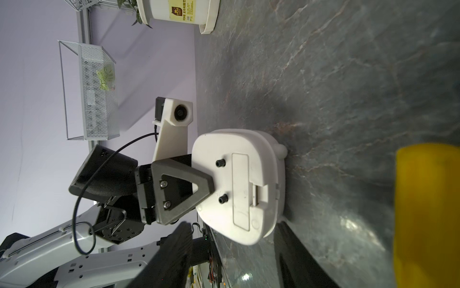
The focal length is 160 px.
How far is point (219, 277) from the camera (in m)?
0.39
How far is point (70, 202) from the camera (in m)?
0.59
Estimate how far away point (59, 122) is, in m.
0.57
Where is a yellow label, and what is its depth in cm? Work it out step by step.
Position in the image: (186, 10)
Edges: (169, 11), (194, 11)
Apparent span = 194 - 169 = 25 px
Real span ≈ 4.8 cm
Distance from the camera = focal length × real span / apparent span = 160 × 4.8 / 25 = 30.7 cm
